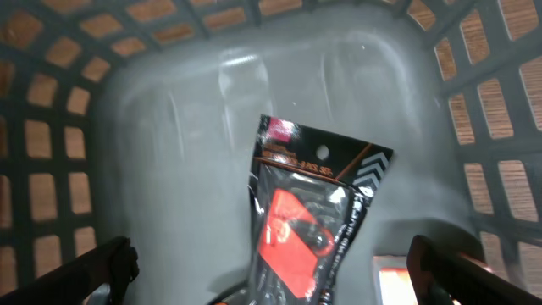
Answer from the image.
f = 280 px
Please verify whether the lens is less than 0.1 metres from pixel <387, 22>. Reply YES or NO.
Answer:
NO
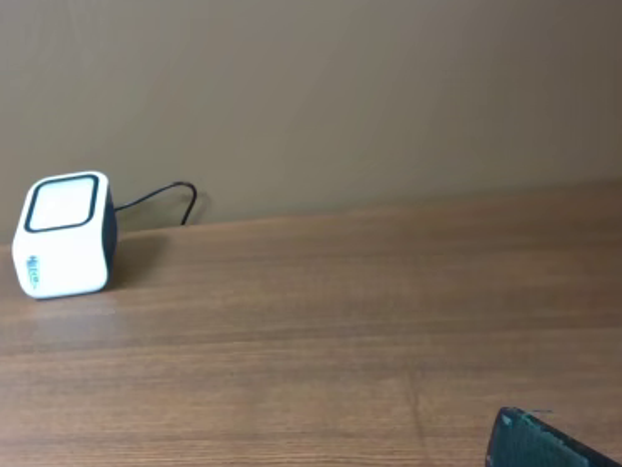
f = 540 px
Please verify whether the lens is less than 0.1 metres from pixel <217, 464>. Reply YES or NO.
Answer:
NO
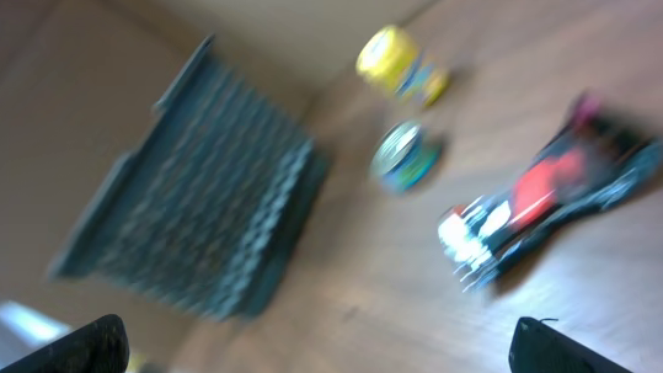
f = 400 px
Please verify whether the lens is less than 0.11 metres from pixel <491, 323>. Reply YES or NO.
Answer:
NO
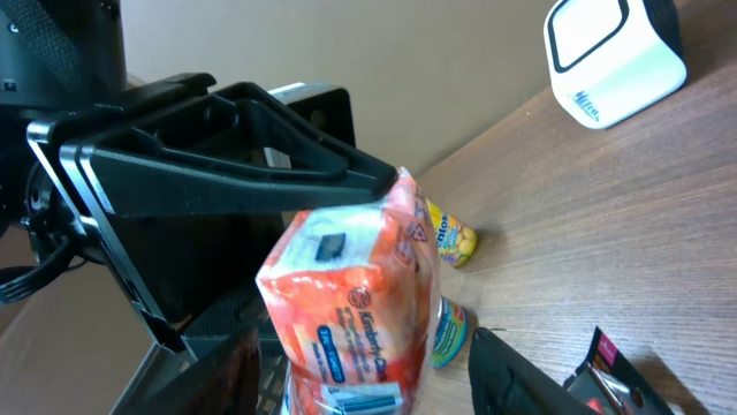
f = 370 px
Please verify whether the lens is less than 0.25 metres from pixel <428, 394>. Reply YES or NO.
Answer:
NO
